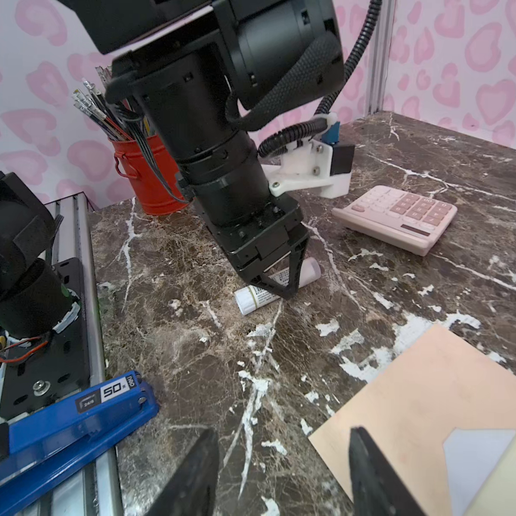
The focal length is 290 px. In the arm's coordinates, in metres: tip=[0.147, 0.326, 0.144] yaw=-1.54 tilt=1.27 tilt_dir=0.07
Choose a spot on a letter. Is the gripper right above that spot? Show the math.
Letter: pixel (472, 452)
Going straight down, the gripper lands at: (303, 502)
Gap right in the picture ≈ 0.121 m
Gap up in the picture ≈ 0.023 m
Picture right, in the arm's axes = (cos(yaw), sin(yaw)) = (cos(-1.54), sin(-1.54)) = (0.031, -1.000)
Picture up, in the arm's axes = (-sin(yaw), cos(yaw)) = (1.000, 0.031)
Move = gap right × picture right + gap up × picture up = 0.121 × (0.031, -1.000) + 0.023 × (1.000, 0.031) = (0.027, -0.120) m
Goal = tip + move = (0.147, 0.326) + (0.027, -0.120) = (0.174, 0.206) m
Length of the move = √(0.027² + (-0.120)²) = 0.123 m
Lined up (within 0.02 m)? 0.123 ≥ 0.02, so no
